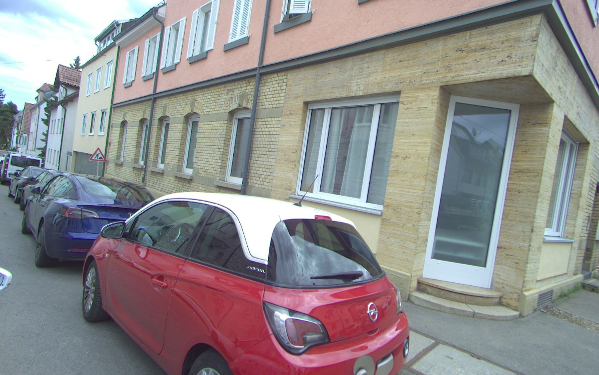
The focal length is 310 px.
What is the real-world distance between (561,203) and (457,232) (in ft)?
43.2

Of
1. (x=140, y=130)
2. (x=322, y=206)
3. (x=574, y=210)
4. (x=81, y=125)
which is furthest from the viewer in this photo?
(x=81, y=125)

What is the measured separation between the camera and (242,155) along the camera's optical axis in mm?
8685

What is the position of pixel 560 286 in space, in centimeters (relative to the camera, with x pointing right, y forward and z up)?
(498, 592, -168)

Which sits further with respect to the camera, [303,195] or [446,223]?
[303,195]

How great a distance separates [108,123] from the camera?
1749cm

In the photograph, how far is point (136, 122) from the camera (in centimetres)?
1421

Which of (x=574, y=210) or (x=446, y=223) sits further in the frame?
(x=574, y=210)

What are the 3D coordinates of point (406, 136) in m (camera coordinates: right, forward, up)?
(1.70, 4.94, 0.92)

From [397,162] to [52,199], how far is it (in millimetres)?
5908

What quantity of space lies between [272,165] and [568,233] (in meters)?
6.57

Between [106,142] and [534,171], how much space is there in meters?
19.5

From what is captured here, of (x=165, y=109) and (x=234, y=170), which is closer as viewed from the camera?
(x=234, y=170)

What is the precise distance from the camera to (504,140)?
5029mm

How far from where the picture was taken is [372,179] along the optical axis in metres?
5.59

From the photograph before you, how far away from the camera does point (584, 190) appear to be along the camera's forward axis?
6.49m

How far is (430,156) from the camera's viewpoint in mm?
4654

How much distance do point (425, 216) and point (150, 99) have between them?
40.6 ft

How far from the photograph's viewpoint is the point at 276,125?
285 inches

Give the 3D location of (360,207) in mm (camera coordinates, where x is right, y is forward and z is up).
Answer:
(1108, 5698, -196)

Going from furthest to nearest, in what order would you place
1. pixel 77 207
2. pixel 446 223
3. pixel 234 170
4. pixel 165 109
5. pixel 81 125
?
pixel 81 125 → pixel 165 109 → pixel 234 170 → pixel 446 223 → pixel 77 207

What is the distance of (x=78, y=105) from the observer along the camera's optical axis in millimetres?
24261

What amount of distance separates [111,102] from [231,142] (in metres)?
12.8
